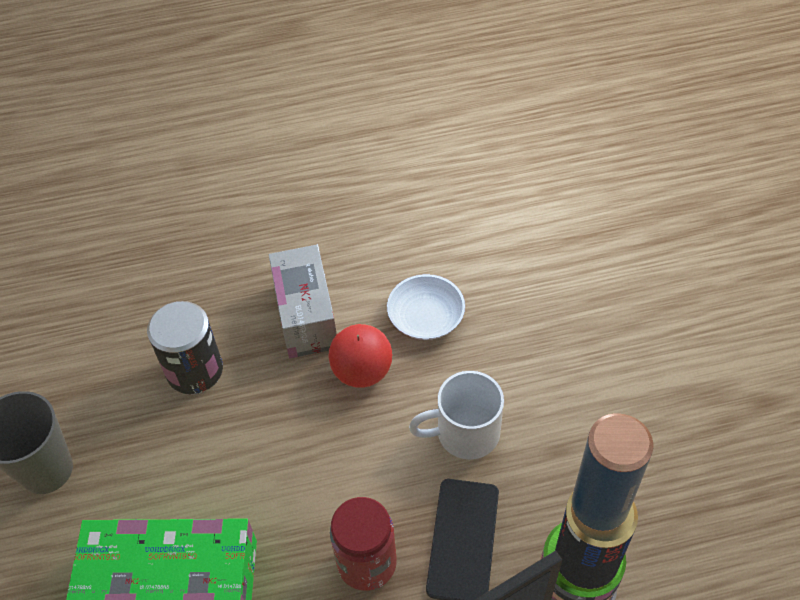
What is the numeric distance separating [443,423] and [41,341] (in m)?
0.559

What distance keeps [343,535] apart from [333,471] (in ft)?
0.566

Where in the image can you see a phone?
(462, 540)

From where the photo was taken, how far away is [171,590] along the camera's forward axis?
3.455 ft

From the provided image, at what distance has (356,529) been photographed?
103.7 cm

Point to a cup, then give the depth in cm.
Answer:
(26, 435), 119.9 cm

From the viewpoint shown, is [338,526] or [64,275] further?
[64,275]

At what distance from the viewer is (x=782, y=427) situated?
1.215 m

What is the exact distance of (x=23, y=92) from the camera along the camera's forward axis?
5.253 feet

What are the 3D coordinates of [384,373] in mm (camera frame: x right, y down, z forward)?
(-19, 91, 1235)

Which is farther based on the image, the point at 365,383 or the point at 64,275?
the point at 64,275

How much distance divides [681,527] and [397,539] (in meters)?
0.328

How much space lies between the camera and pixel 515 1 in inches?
66.61

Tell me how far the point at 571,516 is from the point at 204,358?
0.514 metres

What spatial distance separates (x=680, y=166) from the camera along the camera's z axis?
1.465 meters

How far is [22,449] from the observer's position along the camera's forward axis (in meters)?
1.206

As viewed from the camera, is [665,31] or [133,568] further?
[665,31]

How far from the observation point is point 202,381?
1.246 meters

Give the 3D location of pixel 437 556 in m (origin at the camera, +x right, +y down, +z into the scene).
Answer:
(0.043, 0.291, 1.126)
